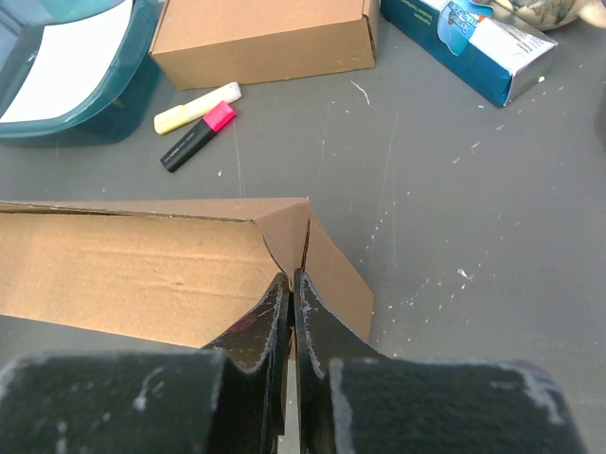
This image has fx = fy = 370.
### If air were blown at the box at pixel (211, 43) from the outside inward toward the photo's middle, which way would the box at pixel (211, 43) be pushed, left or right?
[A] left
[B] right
B

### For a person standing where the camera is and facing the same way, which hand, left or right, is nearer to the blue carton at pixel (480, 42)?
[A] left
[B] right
B

